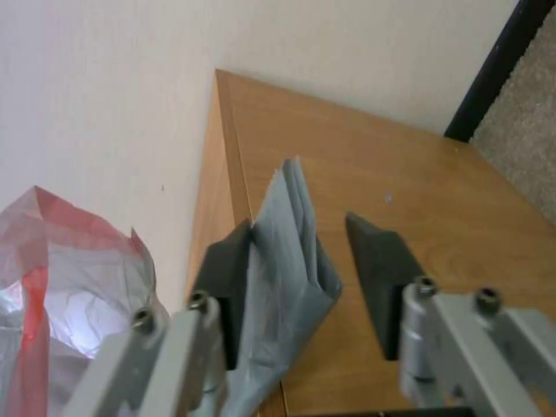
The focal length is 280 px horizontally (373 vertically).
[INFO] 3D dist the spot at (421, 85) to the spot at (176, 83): 34.4 centimetres
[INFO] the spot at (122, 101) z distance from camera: 31.7 centimetres
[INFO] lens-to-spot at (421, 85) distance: 41.8 centimetres
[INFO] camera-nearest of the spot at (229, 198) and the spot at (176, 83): The spot at (229, 198)
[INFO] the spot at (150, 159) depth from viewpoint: 36.0 centimetres
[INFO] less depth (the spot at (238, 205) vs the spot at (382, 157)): The spot at (238, 205)
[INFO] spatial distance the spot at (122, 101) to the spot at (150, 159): 6.3 centimetres
